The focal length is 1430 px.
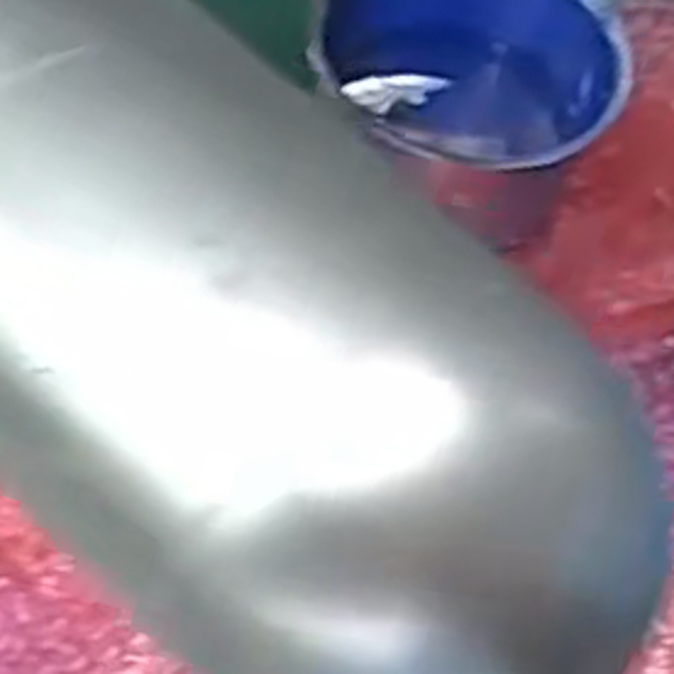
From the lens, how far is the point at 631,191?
624 millimetres

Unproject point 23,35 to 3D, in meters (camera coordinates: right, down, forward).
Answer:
(-0.047, -0.045, 0.214)

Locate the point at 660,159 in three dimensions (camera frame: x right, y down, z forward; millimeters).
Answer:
(136, -74, 629)

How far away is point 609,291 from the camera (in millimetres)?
587

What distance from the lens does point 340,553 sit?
8.05 inches

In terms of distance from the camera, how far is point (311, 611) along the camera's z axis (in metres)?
0.202

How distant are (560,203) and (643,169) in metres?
0.042

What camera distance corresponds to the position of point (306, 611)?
7.93 inches

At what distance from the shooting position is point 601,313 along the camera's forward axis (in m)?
0.581

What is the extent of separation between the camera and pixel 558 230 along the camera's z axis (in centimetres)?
60.6

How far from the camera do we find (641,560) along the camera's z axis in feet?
0.724

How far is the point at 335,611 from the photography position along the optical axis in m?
0.202

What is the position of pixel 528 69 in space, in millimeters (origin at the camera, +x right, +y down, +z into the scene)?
(82, -115, 637)
